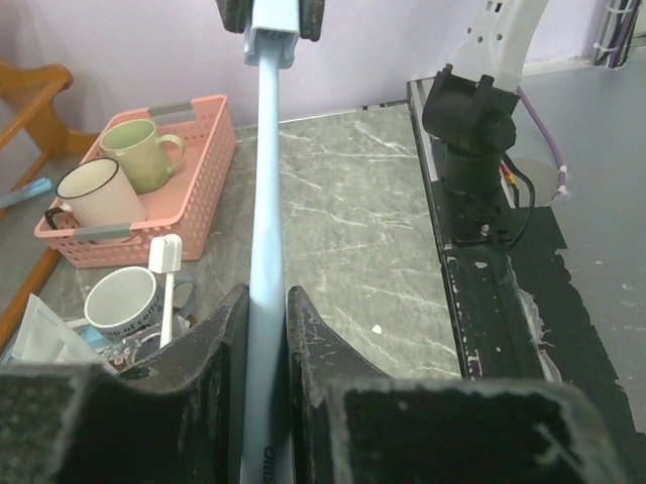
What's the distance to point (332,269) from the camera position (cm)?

50.9 cm

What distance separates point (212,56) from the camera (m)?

0.730 m

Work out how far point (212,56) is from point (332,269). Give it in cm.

45.7 cm

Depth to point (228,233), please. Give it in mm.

583 mm

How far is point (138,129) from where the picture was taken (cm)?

66.6 cm

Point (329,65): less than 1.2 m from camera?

yes

